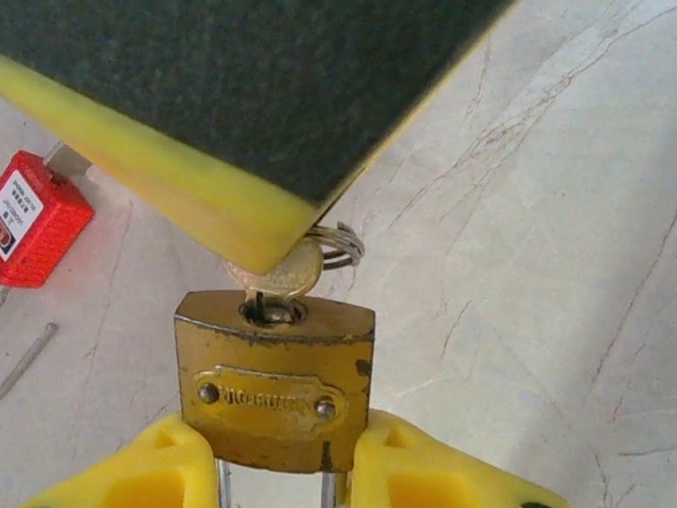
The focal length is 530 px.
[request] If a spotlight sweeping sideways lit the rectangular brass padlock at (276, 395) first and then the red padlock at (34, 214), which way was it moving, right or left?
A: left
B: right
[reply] A: left
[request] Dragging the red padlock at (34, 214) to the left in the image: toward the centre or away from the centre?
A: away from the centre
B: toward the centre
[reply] A: away from the centre
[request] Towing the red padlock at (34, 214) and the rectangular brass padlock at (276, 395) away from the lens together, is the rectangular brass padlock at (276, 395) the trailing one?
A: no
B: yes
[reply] B: yes
